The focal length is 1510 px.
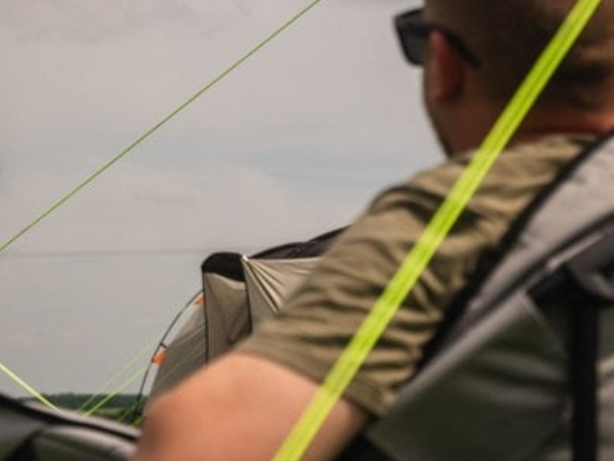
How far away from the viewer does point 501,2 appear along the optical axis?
162 cm

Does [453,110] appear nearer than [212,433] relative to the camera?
No

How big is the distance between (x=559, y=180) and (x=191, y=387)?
0.41 m

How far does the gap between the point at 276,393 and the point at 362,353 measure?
90 mm

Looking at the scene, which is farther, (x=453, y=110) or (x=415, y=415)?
(x=453, y=110)

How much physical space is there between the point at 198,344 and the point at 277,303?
0.62 meters

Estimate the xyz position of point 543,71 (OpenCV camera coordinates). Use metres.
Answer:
(0.25, -0.17, 1.61)

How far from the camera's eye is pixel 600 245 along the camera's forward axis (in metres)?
1.43

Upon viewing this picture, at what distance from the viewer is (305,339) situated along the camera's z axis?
4.77 ft

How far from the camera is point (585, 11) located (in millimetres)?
1582

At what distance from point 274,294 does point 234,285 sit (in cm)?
33

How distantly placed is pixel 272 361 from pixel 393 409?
12 centimetres

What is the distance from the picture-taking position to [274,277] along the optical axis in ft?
23.0

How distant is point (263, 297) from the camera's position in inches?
276

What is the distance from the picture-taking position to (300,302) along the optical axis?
148 cm

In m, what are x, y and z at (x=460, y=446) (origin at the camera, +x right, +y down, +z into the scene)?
(0.14, 0.20, 1.43)

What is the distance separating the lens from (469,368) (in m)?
1.42

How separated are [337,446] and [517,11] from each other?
0.51 meters

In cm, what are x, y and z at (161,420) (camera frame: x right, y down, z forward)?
(-14, 18, 143)

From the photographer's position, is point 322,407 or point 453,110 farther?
point 453,110

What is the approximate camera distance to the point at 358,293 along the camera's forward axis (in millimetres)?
1472
